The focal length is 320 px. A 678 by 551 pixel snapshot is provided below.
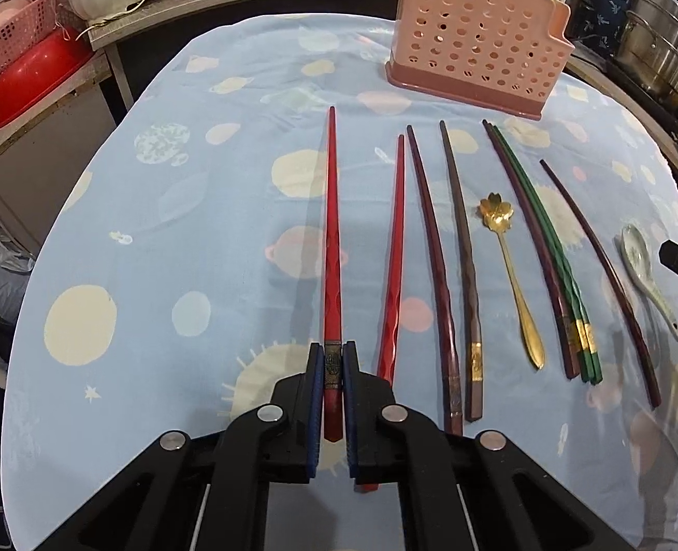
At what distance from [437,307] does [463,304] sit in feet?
0.05

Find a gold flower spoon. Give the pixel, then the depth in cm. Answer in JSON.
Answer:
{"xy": [508, 264], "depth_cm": 18.4}

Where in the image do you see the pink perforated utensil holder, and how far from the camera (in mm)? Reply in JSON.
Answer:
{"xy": [477, 57], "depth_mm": 229}

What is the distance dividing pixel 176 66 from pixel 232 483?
0.42m

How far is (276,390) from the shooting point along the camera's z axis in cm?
9.4

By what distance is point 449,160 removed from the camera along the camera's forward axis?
224 mm

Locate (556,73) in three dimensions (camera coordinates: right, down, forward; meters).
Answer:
(0.230, -0.209, 0.225)

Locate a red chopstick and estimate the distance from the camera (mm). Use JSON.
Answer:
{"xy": [331, 243], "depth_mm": 171}

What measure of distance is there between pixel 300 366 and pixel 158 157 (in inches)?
7.65

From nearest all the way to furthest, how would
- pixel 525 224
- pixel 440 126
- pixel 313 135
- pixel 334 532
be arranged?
pixel 334 532
pixel 525 224
pixel 313 135
pixel 440 126

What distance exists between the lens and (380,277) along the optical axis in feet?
0.56

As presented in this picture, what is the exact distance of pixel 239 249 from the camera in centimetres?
17.4

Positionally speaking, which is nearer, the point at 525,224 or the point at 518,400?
the point at 518,400

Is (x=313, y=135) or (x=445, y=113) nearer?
(x=313, y=135)

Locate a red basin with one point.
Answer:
[27, 78]

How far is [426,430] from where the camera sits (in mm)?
72

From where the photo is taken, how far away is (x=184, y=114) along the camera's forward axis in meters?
0.24

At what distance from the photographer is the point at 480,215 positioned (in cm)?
20.1

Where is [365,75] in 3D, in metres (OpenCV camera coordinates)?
(0.028, -0.201, 0.276)

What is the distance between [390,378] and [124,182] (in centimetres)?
22.7

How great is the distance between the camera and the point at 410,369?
0.488 feet
